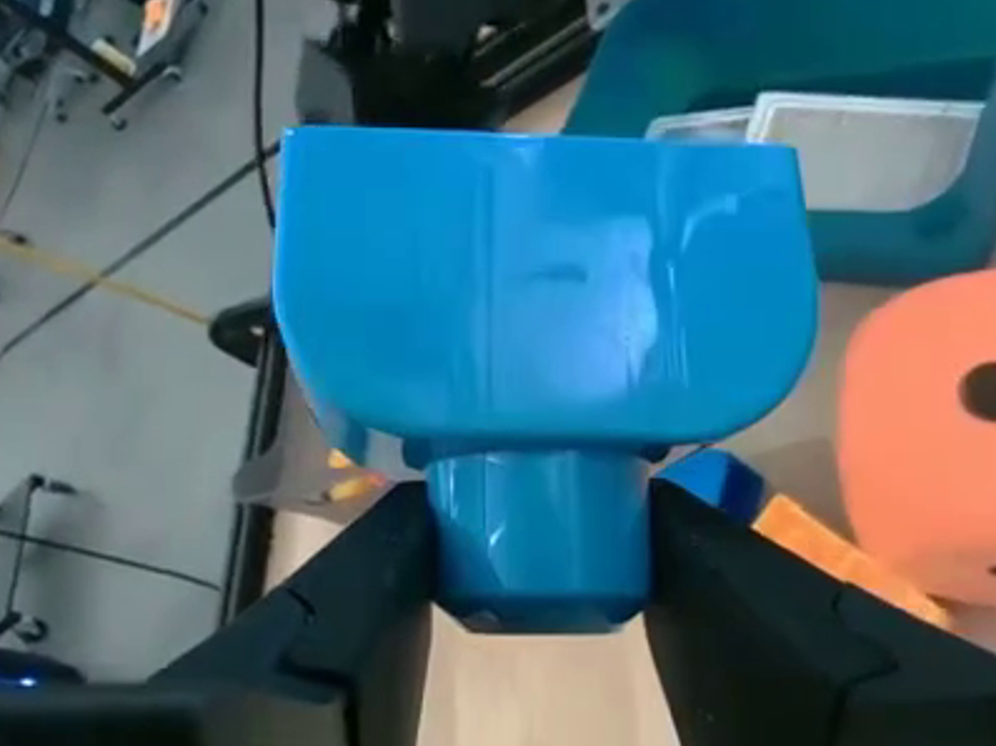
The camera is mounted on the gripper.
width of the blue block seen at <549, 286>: 53 millimetres
